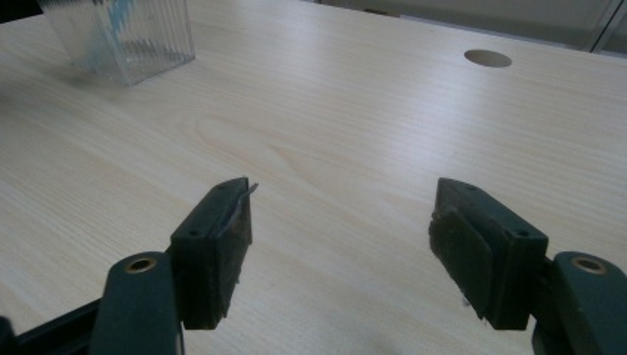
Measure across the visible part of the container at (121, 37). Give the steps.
Physical size ~ 11.8 cm
Edge pixels: (61, 42), (192, 42)
Apparent size = 192 - 61 = 131 px
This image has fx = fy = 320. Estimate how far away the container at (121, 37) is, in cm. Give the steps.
Distance from the camera = focal length * physical size / apparent size = 320 * 11.8 / 131 = 28.8 cm
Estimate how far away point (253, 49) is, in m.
0.357
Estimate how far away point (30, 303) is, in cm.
14.2
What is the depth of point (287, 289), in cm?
15.0
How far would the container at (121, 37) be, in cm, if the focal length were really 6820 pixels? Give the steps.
Distance from the camera = focal length * physical size / apparent size = 6820 * 11.8 / 131 = 614.3 cm
